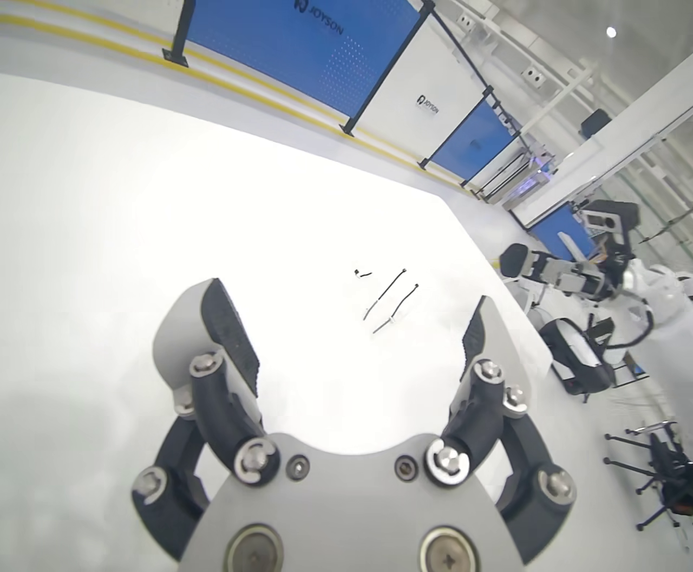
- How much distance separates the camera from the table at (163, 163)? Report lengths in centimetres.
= 27.5
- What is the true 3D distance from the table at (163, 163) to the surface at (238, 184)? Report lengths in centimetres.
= 8.2
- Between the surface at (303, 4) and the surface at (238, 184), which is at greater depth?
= surface at (303, 4)
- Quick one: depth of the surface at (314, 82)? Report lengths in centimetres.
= 195.2
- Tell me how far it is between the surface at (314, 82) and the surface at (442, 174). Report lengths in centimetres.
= 226.8
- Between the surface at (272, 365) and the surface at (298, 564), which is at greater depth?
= surface at (272, 365)
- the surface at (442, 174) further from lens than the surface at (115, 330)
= Yes.
